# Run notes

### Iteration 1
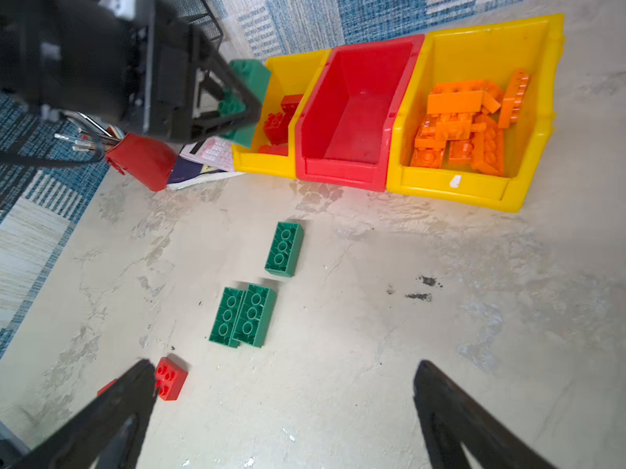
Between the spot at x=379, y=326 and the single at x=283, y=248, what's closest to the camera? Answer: the spot at x=379, y=326
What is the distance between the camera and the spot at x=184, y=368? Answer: 33.0 centimetres
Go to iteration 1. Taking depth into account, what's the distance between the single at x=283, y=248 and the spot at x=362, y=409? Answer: 18.3 centimetres

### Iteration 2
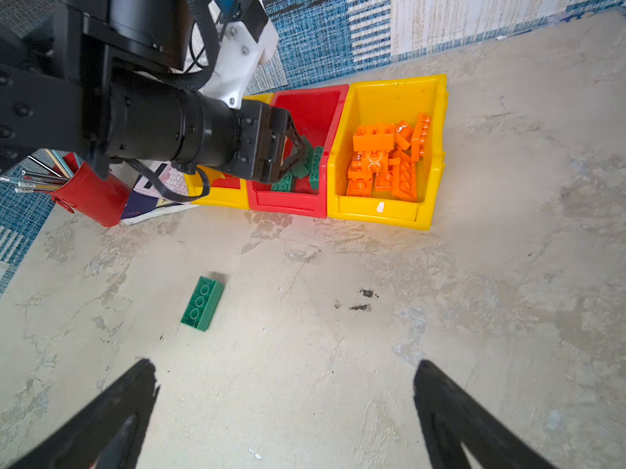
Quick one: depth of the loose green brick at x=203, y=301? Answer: 34.4 centimetres
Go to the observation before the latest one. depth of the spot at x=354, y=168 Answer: 32.4 centimetres
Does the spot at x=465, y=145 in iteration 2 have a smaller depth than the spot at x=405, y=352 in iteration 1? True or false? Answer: false
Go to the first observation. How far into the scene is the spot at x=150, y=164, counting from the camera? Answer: 47.0 centimetres
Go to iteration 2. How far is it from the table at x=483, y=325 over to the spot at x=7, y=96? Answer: 38.5 centimetres
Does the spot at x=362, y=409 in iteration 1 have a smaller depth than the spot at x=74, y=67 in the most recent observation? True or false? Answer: false
